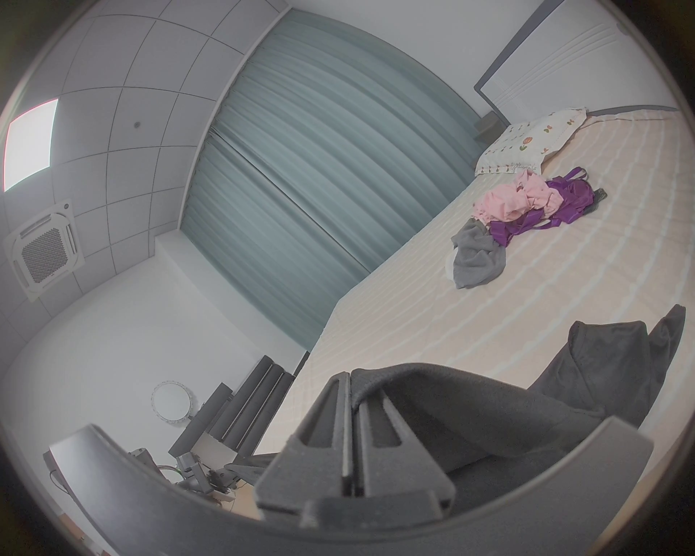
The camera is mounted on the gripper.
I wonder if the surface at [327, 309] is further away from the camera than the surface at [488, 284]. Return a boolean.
true

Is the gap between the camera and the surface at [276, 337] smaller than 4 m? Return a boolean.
true

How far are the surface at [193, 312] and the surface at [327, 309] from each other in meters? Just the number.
1.96

